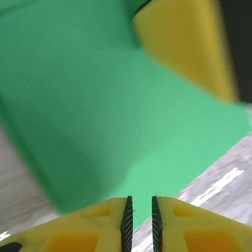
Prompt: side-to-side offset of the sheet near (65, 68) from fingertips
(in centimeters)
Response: 2.4 to the left

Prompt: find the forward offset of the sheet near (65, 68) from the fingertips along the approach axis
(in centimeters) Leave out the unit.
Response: 2.0

